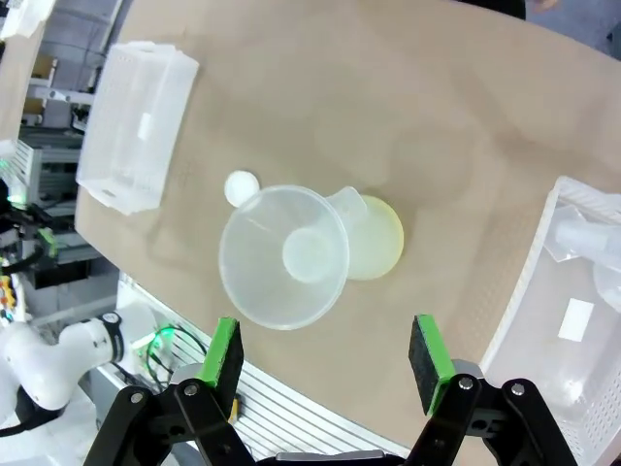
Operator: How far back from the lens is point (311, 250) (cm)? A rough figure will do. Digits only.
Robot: 29
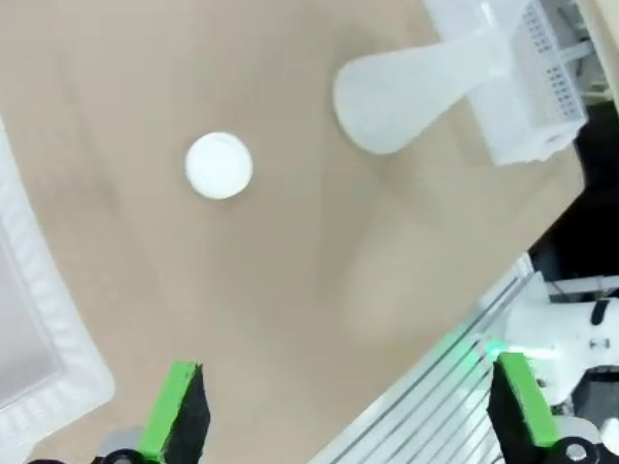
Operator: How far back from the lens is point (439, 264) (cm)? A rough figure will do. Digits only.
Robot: 56
